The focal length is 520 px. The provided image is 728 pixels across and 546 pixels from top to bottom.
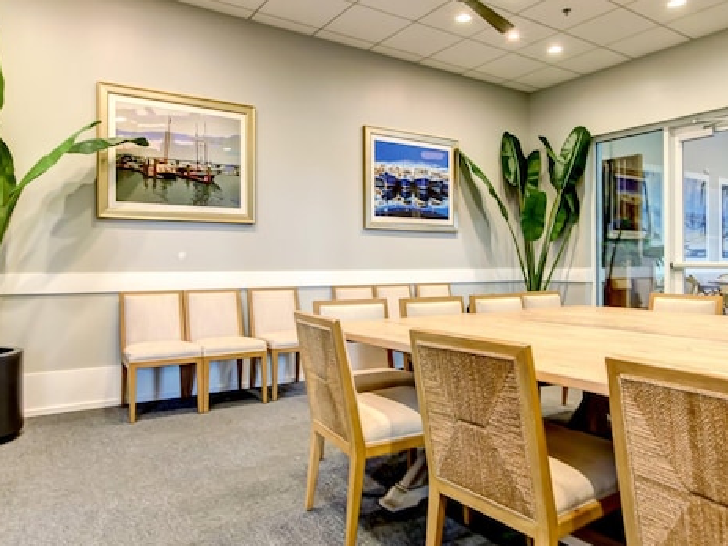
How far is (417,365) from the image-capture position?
64.4 inches

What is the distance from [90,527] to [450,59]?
15.8ft

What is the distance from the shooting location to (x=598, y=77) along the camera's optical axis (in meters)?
5.45

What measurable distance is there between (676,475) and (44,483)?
277 centimetres

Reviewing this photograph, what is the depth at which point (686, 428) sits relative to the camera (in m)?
1.01

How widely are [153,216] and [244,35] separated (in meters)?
1.73

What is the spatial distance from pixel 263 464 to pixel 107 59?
3149mm

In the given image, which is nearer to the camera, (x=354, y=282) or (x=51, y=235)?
(x=51, y=235)

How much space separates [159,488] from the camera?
8.45 feet

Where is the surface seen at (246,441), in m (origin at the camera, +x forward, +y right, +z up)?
(3.24, -0.70, -1.01)

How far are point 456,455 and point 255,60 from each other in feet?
13.1

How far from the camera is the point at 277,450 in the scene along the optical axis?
10.0 ft

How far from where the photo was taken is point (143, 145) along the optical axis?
3.64 m

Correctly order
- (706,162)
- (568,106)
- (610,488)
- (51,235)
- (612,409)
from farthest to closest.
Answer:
(568,106), (706,162), (51,235), (610,488), (612,409)

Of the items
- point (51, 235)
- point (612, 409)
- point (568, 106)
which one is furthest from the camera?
point (568, 106)

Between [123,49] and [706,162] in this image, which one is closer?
[123,49]

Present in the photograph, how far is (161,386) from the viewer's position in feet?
13.8

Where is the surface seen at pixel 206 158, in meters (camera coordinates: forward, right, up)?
(4.31, -1.27, 0.93)

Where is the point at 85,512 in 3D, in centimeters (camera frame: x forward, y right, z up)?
(235, -119, -102)

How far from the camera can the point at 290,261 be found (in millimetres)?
4691

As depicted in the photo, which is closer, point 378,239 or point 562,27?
point 562,27

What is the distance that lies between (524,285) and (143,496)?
4785 millimetres

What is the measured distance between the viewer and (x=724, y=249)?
4613 mm
